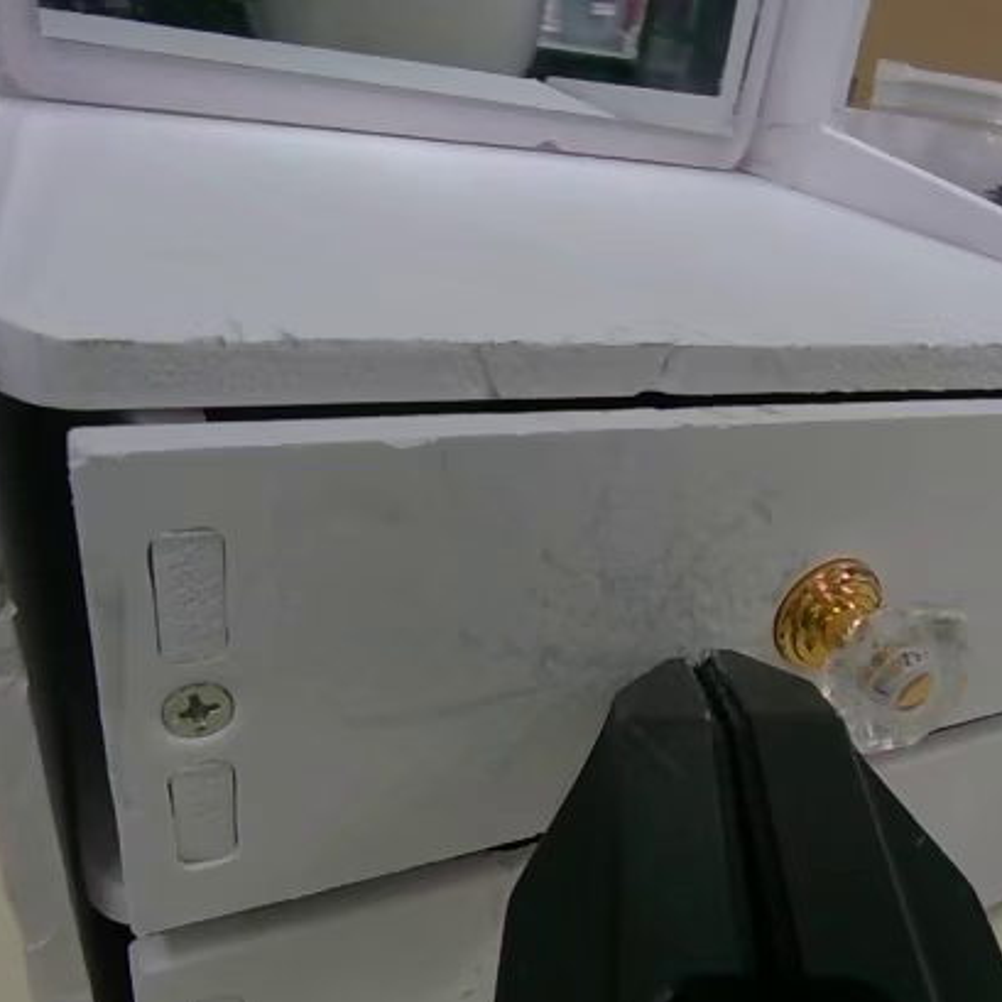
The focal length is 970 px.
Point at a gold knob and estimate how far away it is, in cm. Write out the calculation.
Location: (836, 594)
Edge pixels: (782, 652), (866, 565)
Span in pixels = √((866 − 782)² + (652 − 565)²) = 121 px
Real span ≈ 1.3 cm
Distance = focal length × real span / span in pixels = 970 × 1.3 / 121 = 10.4 cm
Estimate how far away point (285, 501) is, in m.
0.07
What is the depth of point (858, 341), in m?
0.10
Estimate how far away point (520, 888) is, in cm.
7.3
